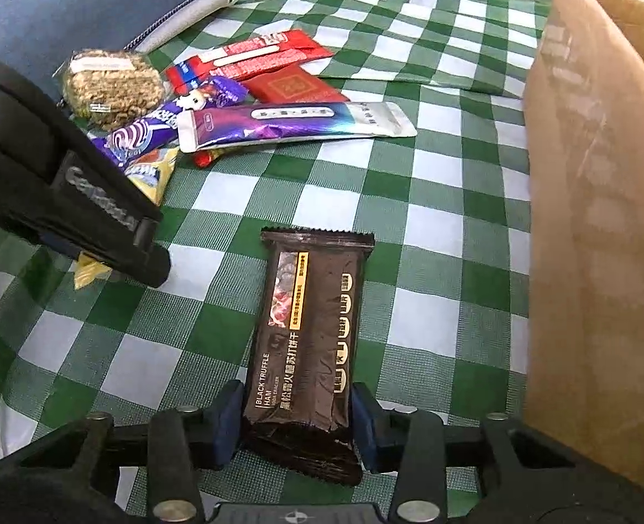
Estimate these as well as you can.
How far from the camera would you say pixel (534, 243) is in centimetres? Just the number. 21.3
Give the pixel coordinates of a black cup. Not in view.
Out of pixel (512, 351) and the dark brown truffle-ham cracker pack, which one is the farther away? pixel (512, 351)
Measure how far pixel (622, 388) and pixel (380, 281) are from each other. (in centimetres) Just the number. 13.0
